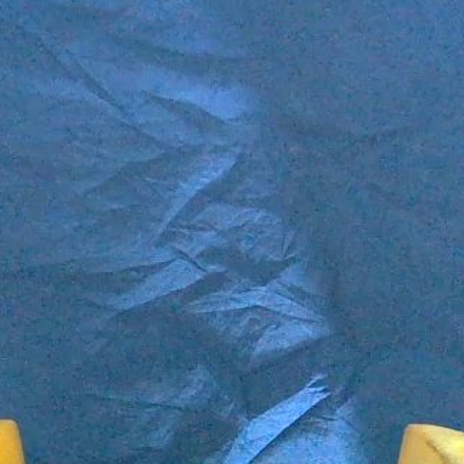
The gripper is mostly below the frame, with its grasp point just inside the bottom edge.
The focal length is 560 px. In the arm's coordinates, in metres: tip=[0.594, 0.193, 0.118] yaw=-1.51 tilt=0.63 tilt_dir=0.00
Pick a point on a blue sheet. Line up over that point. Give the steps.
Blue sheet: pixel (241, 192)
Where the gripper would land: (207, 426)
Error right in the picture ~ 0.008 m
Error up in the picture ~ 0.052 m
Picture right, in the arm's axes = (cos(yaw), sin(yaw)) = (cos(-1.51), sin(-1.51)) = (0.061, -0.998)
Picture up, in the arm's axes = (-sin(yaw), cos(yaw)) = (0.998, 0.061)
Move = error right * picture right + error up * picture up = 0.008 * (0.061, -0.998) + 0.052 * (0.998, 0.061) = (0.052, -0.005) m
Target = tip + move = (0.594, 0.193) + (0.052, -0.005) = (0.646, 0.188) m
Length of the move = sqrt(0.052**2 + (-0.005)**2) = 0.052 m
Lined up before the move (within 0.02 m)? 0.052 >= 0.02, so no
